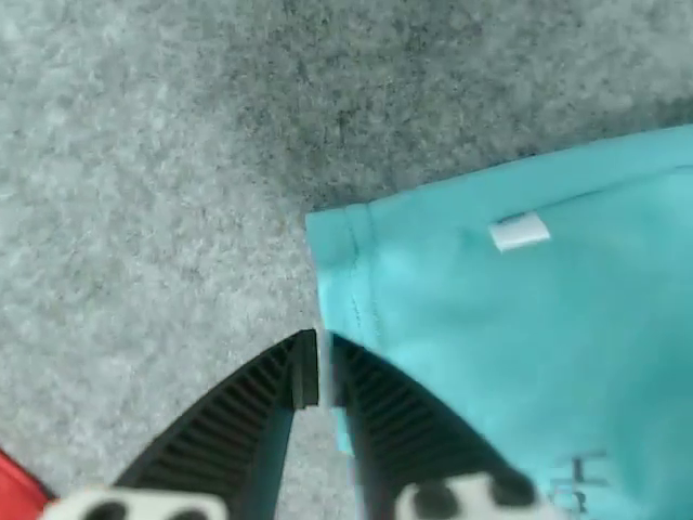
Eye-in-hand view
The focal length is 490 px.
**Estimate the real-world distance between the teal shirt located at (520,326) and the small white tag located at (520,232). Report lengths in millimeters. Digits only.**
29

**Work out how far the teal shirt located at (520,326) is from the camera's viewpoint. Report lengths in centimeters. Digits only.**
14.7

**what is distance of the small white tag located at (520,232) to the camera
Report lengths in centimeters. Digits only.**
14.1

